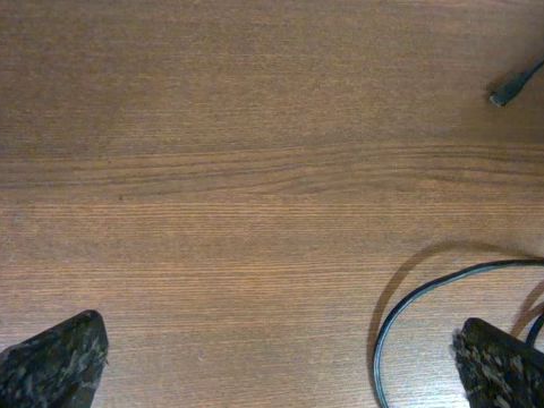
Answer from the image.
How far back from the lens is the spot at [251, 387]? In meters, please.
0.271m

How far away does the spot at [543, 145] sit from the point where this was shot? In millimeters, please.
310mm

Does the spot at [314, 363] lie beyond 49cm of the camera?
No

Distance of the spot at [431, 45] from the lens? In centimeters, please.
32.0cm

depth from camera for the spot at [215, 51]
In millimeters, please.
311mm

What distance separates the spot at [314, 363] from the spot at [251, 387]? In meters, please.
0.050m

